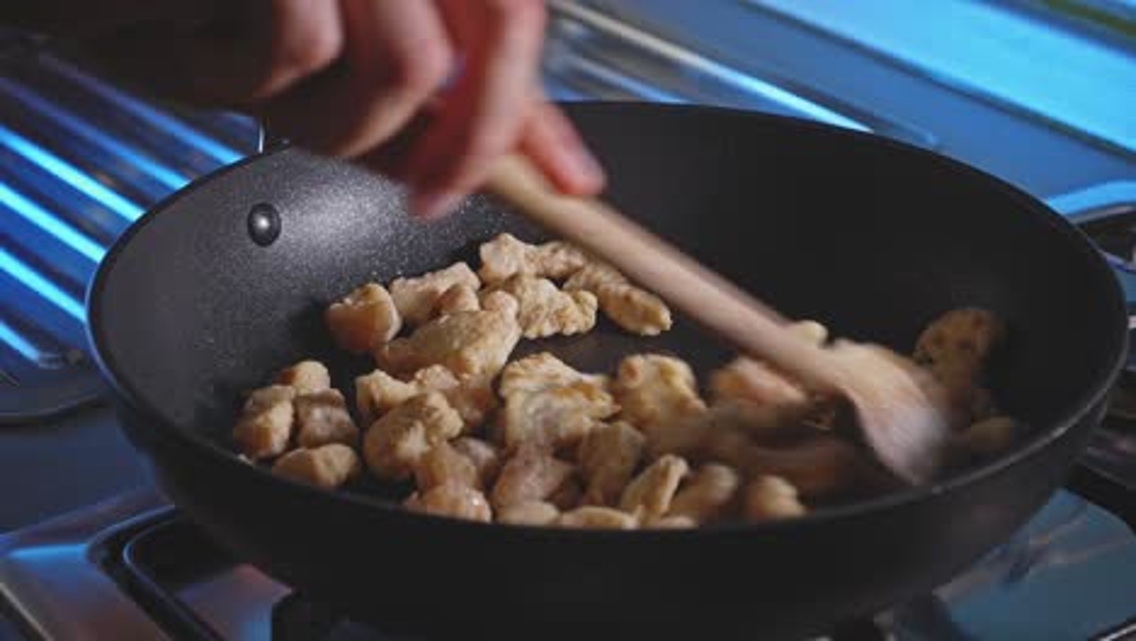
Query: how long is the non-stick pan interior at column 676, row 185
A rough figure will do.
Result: 0.28 meters
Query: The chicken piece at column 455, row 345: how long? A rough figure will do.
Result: 0.04 meters
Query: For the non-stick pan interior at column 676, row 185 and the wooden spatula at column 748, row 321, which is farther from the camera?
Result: the non-stick pan interior
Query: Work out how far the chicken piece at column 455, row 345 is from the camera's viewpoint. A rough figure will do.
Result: 0.77 meters
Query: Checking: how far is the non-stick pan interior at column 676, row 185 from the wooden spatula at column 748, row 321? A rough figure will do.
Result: 0.14 meters
